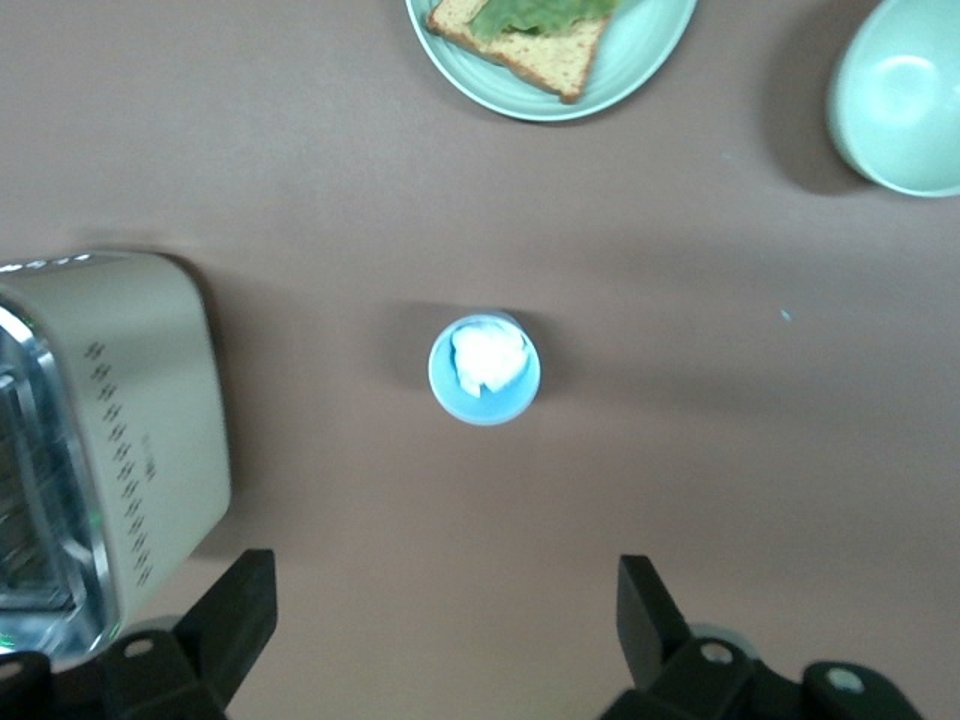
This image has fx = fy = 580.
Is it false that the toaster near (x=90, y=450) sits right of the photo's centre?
yes
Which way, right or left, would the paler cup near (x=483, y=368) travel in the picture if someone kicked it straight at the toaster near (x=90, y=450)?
left
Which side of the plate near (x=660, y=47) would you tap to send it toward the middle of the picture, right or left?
right
